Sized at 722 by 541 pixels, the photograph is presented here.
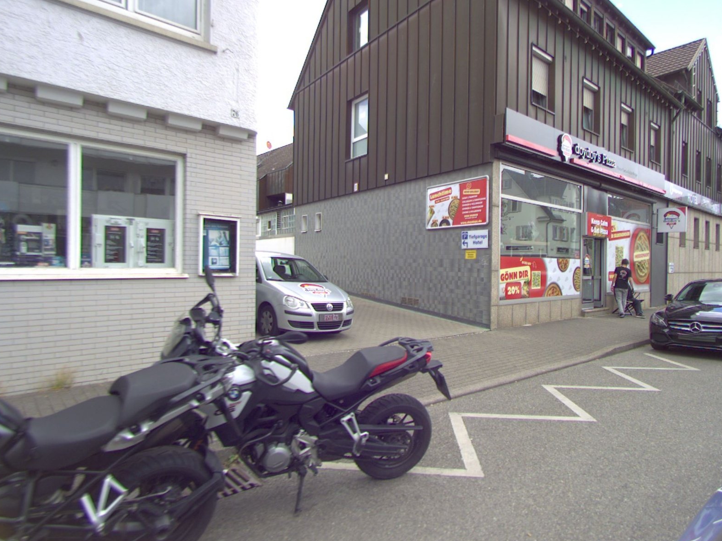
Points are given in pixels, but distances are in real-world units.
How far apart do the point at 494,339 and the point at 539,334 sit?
1.36 meters

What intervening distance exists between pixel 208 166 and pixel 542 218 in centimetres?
1305

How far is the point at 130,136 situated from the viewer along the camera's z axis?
210 inches

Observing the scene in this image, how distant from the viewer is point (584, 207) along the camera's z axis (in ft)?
42.6

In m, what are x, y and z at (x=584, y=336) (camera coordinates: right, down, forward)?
(4.69, 1.34, 9.58)

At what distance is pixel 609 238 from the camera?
1424 cm

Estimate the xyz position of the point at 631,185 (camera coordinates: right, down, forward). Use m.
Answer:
(9.30, -2.84, 15.61)

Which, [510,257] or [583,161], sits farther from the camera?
[583,161]

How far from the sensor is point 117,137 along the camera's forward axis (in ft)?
17.2

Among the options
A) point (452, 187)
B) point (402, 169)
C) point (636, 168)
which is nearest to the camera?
point (452, 187)

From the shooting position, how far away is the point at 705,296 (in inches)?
409

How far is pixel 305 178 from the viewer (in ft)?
57.9

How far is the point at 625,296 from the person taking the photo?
1370cm

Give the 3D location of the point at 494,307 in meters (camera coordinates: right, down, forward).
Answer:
(3.00, 0.80, 10.25)

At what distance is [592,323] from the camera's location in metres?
11.4

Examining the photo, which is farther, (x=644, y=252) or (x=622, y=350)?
(x=644, y=252)

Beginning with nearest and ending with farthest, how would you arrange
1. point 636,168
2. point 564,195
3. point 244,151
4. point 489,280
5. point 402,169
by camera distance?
1. point 244,151
2. point 489,280
3. point 402,169
4. point 564,195
5. point 636,168

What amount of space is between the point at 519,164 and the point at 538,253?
3924mm

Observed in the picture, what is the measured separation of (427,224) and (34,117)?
8826mm

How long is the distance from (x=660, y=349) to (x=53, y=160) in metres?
11.7

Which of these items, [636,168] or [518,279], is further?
[636,168]

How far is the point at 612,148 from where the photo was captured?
1420 centimetres

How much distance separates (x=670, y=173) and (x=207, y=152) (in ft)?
61.8
